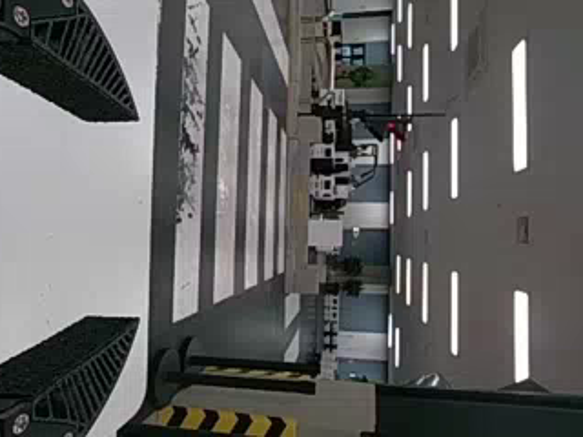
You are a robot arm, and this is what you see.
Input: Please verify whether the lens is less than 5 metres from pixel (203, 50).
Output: Yep.
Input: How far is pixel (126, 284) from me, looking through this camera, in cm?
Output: About 56.0 centimetres.
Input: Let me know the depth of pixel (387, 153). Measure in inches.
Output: About 591.2 inches.
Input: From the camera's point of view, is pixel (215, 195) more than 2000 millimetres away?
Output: Yep.
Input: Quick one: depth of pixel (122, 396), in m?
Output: About 0.553 metres.
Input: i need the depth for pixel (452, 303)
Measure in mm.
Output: About 6239 millimetres.
